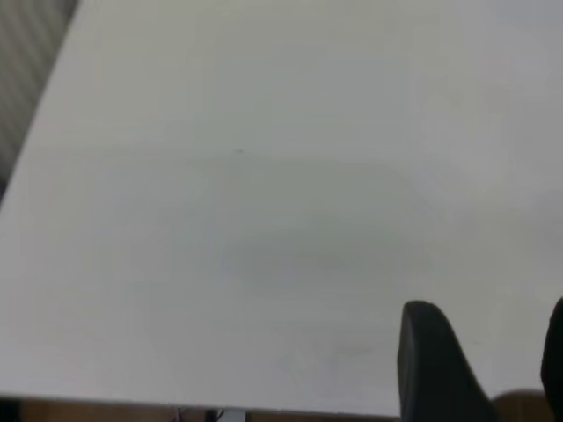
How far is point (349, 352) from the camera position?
0.422 meters

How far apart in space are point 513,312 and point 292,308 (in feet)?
0.574

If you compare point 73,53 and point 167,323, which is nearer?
point 167,323

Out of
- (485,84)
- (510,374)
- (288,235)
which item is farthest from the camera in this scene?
(485,84)

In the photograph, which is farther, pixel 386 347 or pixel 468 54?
pixel 468 54

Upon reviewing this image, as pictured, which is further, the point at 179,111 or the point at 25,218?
the point at 179,111

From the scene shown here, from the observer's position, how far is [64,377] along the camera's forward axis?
0.422 meters

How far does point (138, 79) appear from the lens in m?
0.551

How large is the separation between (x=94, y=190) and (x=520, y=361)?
0.387m

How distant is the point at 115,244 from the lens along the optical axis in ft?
1.545

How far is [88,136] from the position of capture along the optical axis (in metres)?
0.522

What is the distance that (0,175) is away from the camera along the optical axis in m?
0.610

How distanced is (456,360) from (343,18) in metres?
0.535

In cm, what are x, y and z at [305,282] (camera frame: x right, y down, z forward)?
(1.5, 5.5, 44.8)

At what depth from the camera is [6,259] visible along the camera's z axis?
46.9cm

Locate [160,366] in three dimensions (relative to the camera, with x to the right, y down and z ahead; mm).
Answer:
(-99, 116, 423)

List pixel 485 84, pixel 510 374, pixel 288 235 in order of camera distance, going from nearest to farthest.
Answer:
pixel 510 374
pixel 288 235
pixel 485 84

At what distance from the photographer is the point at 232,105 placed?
1.747 ft

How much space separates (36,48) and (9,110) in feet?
0.268

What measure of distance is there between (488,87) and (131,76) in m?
0.356

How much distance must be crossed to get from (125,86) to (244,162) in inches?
6.05

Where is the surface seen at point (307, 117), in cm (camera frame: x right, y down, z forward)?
(1.9, -9.7, 52.2)

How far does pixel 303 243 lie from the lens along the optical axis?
0.464 meters
